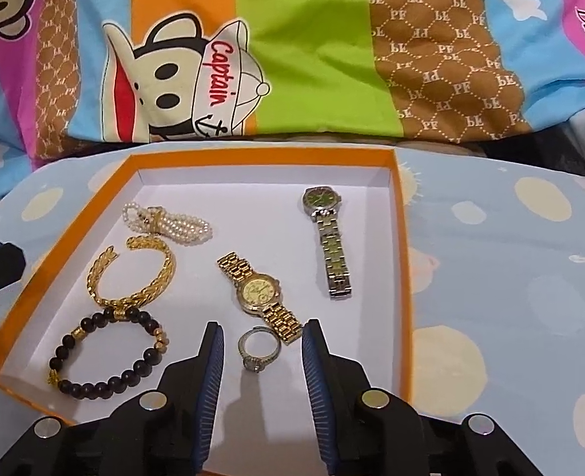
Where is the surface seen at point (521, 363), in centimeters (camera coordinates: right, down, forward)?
(11.3, 5.9, 13.9)

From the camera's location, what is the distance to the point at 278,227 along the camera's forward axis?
228mm

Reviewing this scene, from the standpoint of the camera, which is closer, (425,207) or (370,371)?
(370,371)

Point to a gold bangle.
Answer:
[99,285]

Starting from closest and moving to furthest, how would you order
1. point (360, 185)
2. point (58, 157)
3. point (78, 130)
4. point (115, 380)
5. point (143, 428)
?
point (143, 428) → point (115, 380) → point (360, 185) → point (78, 130) → point (58, 157)

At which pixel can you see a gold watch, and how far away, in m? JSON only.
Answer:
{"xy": [260, 291], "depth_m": 0.183}

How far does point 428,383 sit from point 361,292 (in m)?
0.061

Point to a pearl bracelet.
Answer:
[174, 222]

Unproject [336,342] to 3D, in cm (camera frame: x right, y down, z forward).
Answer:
(2.2, 5.0, 16.4)

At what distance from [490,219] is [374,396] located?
7.26 inches

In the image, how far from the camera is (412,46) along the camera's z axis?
1.092 feet

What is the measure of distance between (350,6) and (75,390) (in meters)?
0.410

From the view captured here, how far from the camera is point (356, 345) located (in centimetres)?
16.1

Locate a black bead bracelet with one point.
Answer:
(91,387)

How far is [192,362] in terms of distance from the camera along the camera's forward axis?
0.093m

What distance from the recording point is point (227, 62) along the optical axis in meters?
0.370

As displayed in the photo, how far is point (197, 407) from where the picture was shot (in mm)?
76

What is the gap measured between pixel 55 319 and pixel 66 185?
0.186m

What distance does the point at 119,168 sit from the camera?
0.253m

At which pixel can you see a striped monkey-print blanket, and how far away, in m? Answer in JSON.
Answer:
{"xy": [306, 5], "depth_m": 0.325}

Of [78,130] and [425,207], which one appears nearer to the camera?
[425,207]

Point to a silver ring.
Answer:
(254,364)

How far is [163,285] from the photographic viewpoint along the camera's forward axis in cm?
19.8
